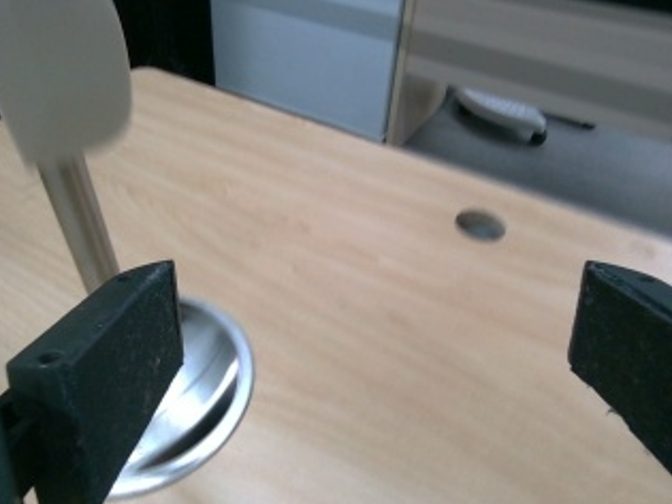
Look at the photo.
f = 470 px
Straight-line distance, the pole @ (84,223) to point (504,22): 138.9 cm.
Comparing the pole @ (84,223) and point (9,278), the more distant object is point (9,278).
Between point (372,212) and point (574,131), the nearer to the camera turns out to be point (372,212).
